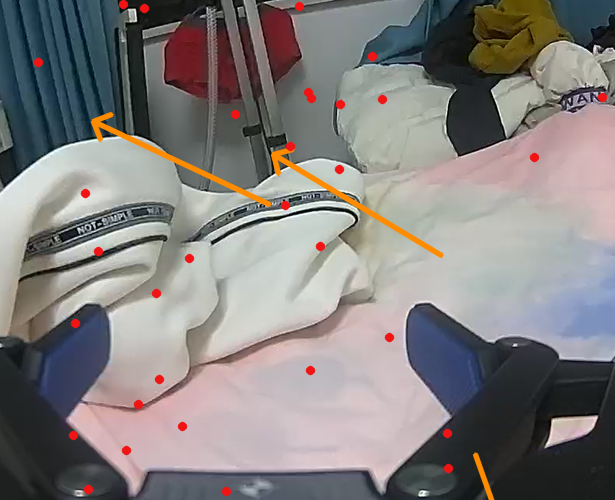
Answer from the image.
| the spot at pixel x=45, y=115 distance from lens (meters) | 1.90 |
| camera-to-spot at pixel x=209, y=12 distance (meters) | 1.42 |
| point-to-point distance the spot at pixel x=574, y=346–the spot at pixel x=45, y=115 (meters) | 1.98 |
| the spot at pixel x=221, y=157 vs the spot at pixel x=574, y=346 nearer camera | spot at pixel x=574, y=346 |
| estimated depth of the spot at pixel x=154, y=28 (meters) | 1.80 |
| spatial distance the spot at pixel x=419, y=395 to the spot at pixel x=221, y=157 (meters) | 1.49 |
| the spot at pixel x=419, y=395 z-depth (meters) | 0.37 |
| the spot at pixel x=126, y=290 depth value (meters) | 0.39 |
